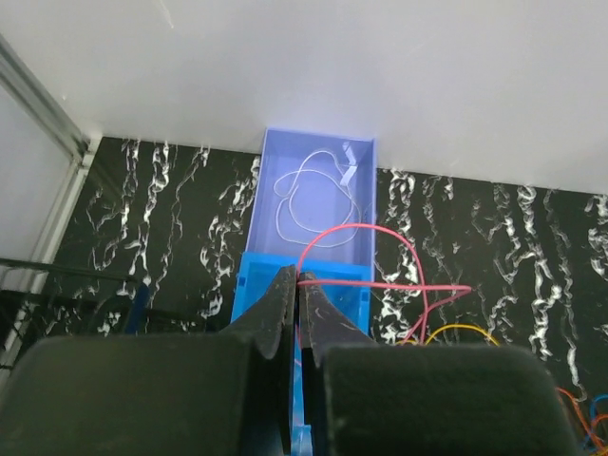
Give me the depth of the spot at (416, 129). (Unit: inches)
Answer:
20.8 inches
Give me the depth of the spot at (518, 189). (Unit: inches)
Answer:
24.5 inches
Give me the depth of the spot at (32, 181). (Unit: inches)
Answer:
21.6 inches
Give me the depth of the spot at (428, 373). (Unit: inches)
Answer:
1.3 inches
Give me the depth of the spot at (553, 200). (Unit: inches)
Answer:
24.3 inches
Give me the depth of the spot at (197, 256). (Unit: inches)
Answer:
21.4 inches
